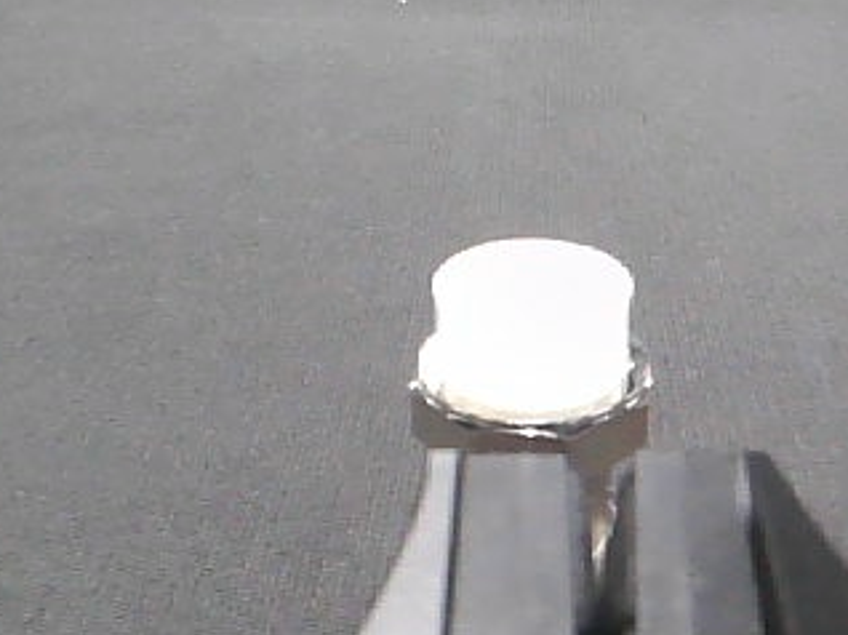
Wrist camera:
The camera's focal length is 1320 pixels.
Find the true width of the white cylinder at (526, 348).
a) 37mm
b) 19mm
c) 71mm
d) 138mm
a
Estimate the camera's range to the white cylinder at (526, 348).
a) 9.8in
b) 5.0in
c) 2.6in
a
